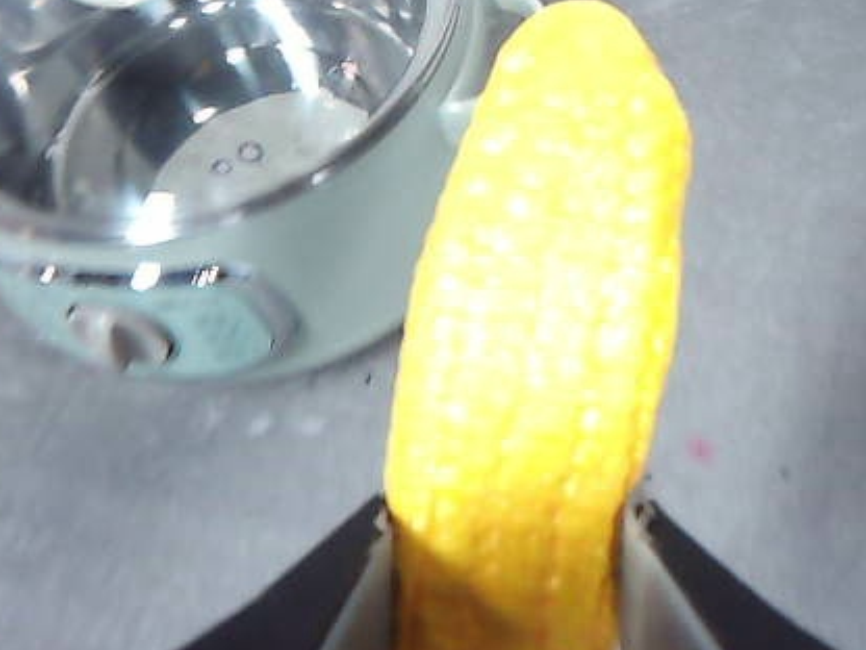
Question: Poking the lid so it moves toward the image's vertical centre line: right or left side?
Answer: Left

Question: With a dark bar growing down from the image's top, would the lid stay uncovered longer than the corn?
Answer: No

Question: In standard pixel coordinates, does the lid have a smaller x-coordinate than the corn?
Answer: Yes

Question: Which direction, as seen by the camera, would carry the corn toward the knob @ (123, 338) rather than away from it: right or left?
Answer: Left

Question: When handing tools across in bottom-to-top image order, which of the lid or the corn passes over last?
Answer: The lid

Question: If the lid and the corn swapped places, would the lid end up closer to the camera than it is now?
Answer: Yes

